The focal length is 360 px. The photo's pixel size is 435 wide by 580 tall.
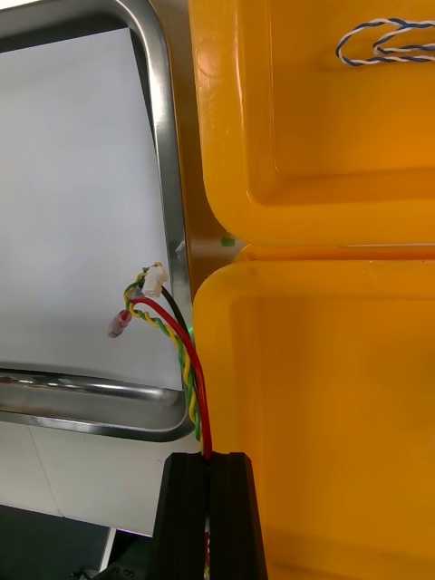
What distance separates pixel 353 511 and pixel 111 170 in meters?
0.286

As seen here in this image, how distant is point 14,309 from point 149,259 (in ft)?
0.398

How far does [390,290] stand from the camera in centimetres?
12.9

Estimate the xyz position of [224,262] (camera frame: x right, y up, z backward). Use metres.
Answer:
(0.009, 0.016, -0.214)

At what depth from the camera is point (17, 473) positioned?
350 mm

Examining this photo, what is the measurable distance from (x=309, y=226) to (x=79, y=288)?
0.556 ft

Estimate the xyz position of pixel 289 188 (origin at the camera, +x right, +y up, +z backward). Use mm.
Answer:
(36, 46, -162)

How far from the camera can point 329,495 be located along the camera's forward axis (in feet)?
0.847

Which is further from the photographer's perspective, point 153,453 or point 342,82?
point 153,453

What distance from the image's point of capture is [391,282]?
0.420ft

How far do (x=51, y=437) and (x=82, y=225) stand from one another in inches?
8.05

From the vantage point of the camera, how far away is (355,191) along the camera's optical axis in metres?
0.141

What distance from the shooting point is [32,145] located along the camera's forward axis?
21.0cm

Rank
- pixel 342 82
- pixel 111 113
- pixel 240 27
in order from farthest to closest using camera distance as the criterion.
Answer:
pixel 111 113 → pixel 342 82 → pixel 240 27

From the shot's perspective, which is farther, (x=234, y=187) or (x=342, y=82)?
(x=342, y=82)

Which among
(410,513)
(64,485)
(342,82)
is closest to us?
(342,82)

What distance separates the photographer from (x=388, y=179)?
15.7 cm

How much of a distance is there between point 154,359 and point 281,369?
3.41 inches

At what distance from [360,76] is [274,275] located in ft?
0.340

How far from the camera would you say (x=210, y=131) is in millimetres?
125

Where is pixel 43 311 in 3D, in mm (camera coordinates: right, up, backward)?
(-120, -16, -257)

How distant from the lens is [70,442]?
12.29 inches

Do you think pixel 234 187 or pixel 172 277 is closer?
pixel 234 187
